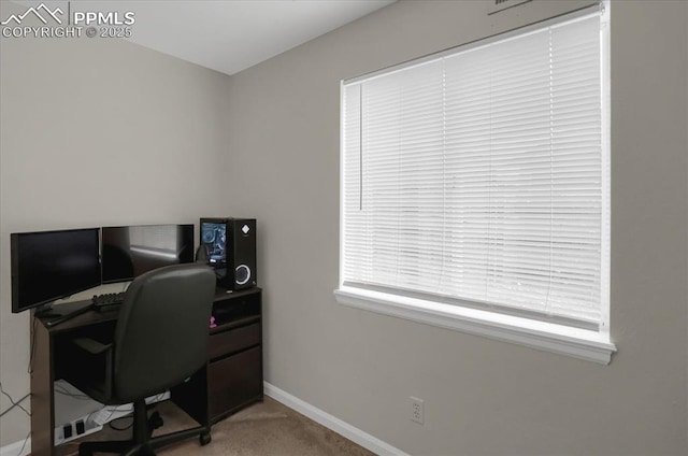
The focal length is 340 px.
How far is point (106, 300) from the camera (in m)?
1.928
